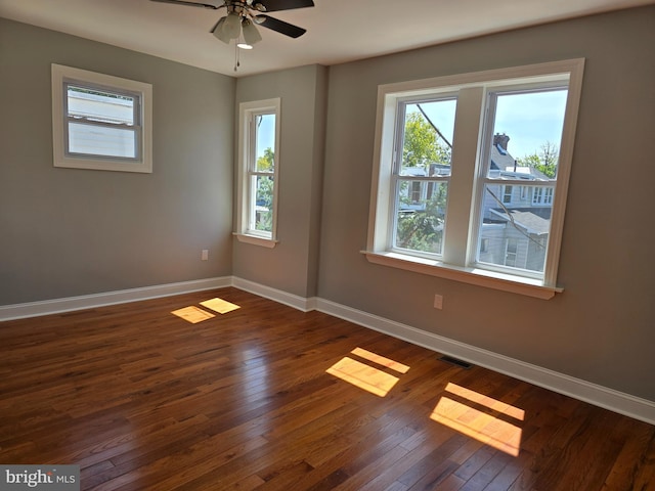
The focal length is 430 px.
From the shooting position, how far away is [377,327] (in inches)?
159

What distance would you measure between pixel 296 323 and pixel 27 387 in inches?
84.0

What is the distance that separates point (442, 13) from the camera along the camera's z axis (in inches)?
111

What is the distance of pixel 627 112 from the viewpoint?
261 cm

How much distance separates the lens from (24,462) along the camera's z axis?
1.96m

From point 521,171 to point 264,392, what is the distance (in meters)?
2.41

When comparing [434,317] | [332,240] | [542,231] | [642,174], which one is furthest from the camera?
[332,240]

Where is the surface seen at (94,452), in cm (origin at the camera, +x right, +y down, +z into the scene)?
(-112, 100, 206)

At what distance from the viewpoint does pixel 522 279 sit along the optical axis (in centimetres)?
312

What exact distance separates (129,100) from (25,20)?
1.00 m

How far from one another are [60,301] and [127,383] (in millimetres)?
1793

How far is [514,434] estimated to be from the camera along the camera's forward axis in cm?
241

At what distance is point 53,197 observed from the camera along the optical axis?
3865 mm

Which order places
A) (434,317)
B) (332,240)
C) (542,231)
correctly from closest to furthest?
1. (542,231)
2. (434,317)
3. (332,240)

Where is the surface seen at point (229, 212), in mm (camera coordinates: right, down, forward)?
(-1204, -410, 5262)

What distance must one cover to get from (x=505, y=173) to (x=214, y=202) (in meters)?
3.26

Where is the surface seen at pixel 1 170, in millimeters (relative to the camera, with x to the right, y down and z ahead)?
(-2721, -628, 3564)

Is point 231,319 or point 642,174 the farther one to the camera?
point 231,319

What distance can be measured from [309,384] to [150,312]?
2.10 m

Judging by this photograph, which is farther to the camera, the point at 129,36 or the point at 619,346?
the point at 129,36

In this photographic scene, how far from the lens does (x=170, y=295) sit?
480cm

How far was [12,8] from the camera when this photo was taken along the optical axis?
3.21m

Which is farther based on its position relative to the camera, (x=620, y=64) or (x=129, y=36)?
(x=129, y=36)
